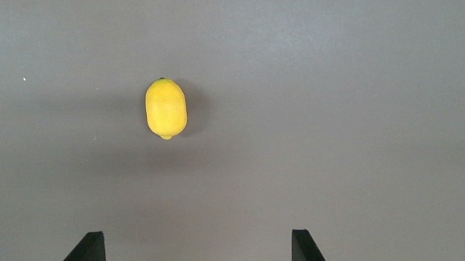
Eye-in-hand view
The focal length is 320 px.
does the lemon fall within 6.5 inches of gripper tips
No.
